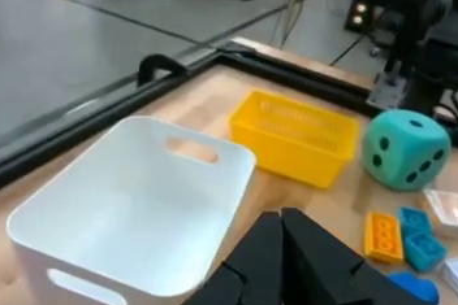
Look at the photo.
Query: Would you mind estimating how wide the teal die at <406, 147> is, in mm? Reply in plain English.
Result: Edge to edge, the teal die at <406, 147> spans 105 millimetres.
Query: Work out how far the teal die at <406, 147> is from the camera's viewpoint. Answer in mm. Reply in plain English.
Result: The image puts the teal die at <406, 147> at a depth of 513 millimetres.
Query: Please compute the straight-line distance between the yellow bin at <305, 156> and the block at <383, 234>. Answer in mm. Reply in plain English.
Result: distance from the yellow bin at <305, 156> to the block at <383, 234> is roughly 124 millimetres
